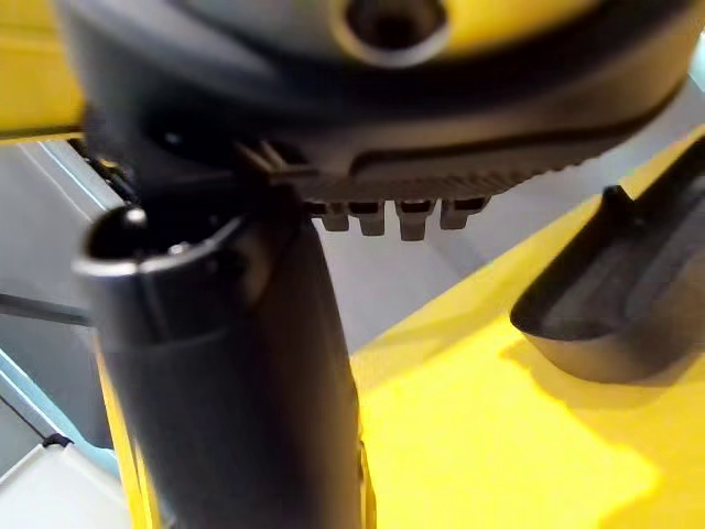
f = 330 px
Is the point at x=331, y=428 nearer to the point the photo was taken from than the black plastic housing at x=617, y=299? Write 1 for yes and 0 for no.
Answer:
1
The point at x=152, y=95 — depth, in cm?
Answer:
~5 centimeters.
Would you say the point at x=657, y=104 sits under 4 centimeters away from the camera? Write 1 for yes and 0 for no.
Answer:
0
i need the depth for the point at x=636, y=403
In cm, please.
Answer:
~17 centimeters.
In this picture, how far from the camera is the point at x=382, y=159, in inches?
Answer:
~2 inches.
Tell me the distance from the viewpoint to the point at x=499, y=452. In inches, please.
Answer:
~8 inches.
